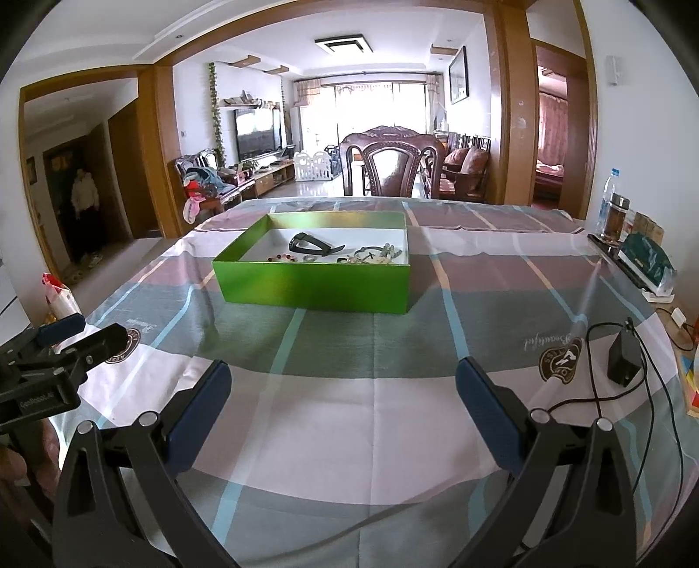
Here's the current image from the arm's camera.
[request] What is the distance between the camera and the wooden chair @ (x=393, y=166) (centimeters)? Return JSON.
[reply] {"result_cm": 104.7}
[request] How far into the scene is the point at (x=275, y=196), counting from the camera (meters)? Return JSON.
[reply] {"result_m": 4.020}
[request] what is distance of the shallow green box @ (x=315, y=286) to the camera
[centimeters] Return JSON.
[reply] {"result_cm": 34.6}
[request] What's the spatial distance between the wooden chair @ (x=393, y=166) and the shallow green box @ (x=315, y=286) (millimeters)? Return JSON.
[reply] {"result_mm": 895}
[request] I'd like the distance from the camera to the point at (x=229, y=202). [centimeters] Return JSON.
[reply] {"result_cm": 314.3}
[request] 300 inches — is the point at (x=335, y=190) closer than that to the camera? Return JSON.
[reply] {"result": true}
